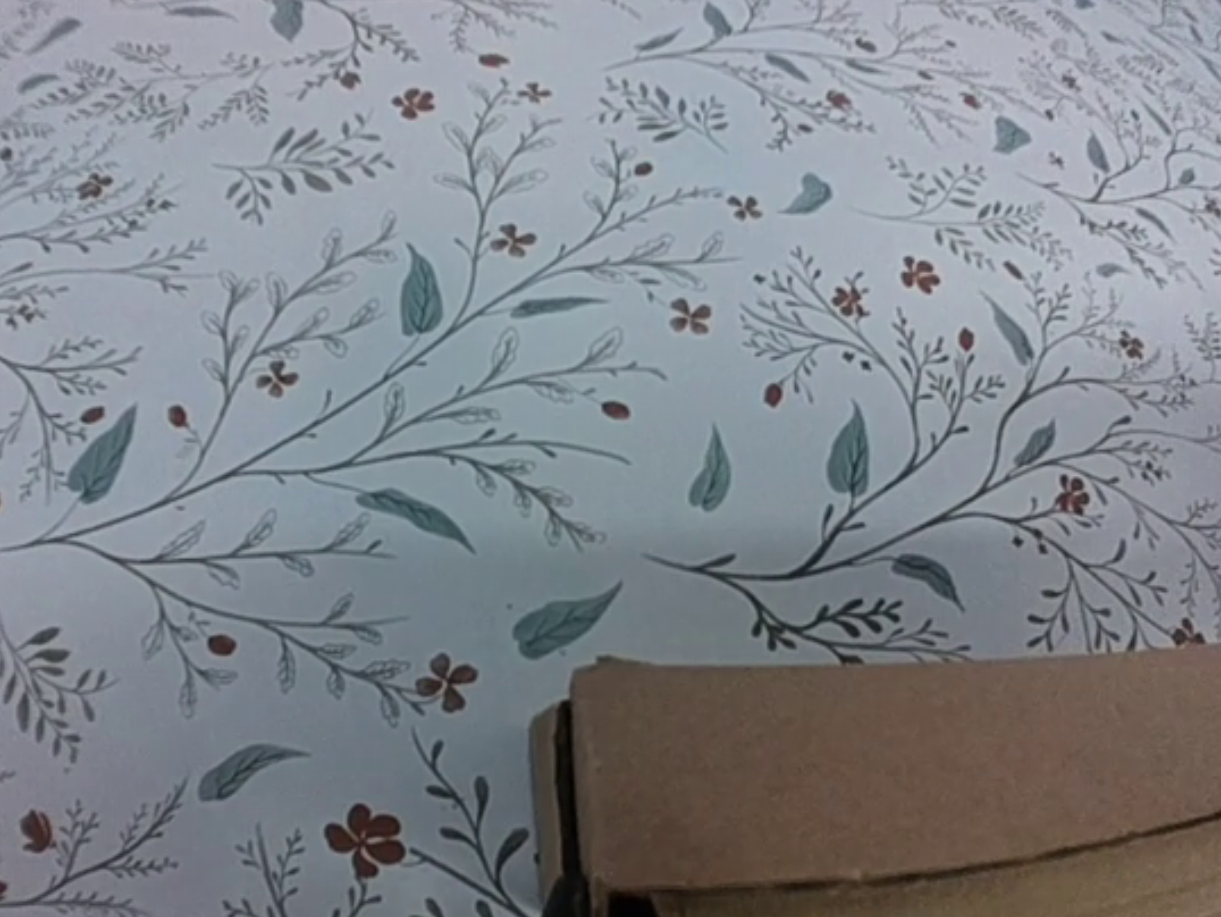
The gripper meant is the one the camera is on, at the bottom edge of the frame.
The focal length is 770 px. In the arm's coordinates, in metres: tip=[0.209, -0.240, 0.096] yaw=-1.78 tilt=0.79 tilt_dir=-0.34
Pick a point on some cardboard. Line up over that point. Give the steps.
Cardboard: pixel (872, 850)
Spot straight below the gripper: (598, 910)
Error right in the picture ≈ 0.029 m
Error up in the picture ≈ 0.008 m
Picture right, in the arm's axes = (cos(yaw), sin(yaw)) = (cos(-1.78), sin(-1.78)) = (-0.208, -0.978)
Picture up, in the arm's axes = (-sin(yaw), cos(yaw)) = (0.978, -0.208)
Move = error right × picture right + error up × picture up = 0.029 × (-0.208, -0.978) + 0.008 × (0.978, -0.208) = (0.002, -0.030) m
New position = tip + move = (0.209, -0.240) + (0.002, -0.030) = (0.211, -0.270) m
Length of the move = √(0.002² + (-0.030)²) = 0.030 m
Lined up already (within 0.02 m)? 0.030 ≥ 0.02, so no
